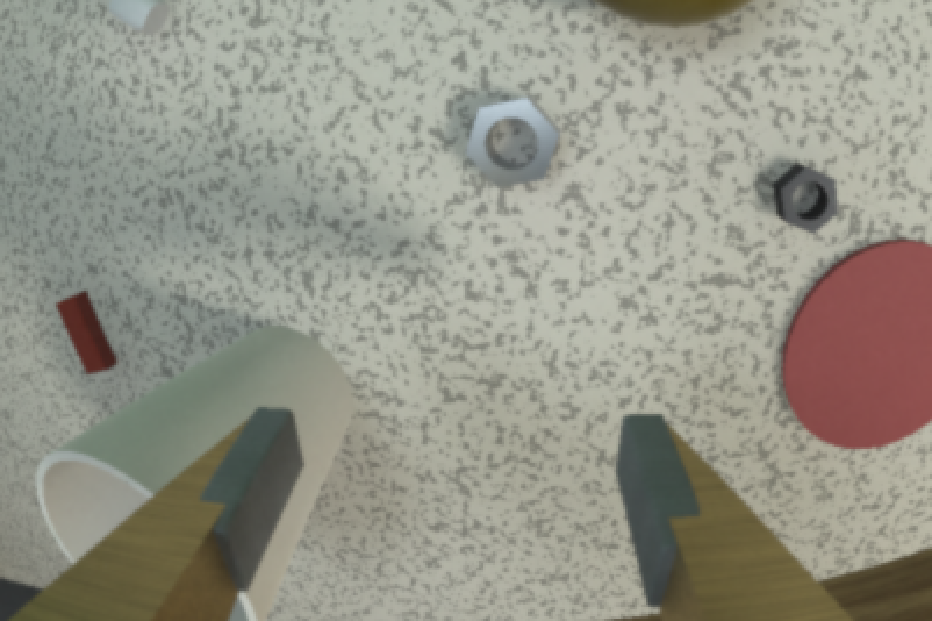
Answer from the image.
> L/R offset to the nut @ (x=493, y=159) from the tips? Reply in plain English.
It comes to 0.7 centimetres right.
> L/R offset to the plug @ (x=131, y=3) from the tips? Reply in plain English.
It comes to 13.2 centimetres left.
> L/R offset to the block @ (x=87, y=333) from the tips? Reply in plain English.
It comes to 19.7 centimetres left.
> L/R offset to the nut @ (x=816, y=210) from the tips? Reply in plain English.
It comes to 11.4 centimetres right.
> L/R offset to the cup from the tips? Reply in plain English.
It comes to 7.9 centimetres left.
> L/R offset to the coaster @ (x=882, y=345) from the tips? Reply in plain English.
It comes to 15.1 centimetres right.
> What's the vertical misalignment between the gripper heading and the nut @ (x=816, y=210), seen in the wrist cam? Reply in plain English.
I'd say 3.5 centimetres up.
